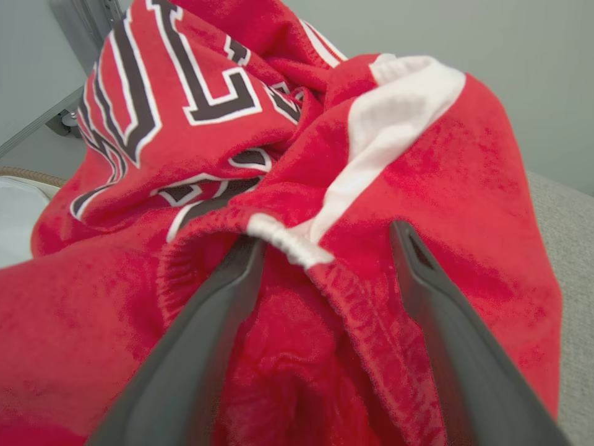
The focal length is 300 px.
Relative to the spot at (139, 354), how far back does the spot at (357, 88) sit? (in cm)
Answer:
3.7 centimeters behind.
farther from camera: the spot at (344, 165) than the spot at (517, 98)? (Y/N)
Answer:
N
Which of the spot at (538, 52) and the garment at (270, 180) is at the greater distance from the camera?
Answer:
The spot at (538, 52), by depth.
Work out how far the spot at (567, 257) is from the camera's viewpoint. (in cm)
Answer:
Approximately 16.6 centimeters.
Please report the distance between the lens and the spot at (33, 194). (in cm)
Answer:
It's about 45.1 centimeters away.
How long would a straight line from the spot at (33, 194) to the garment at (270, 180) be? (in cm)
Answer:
About 50.3 centimeters, straight-line.
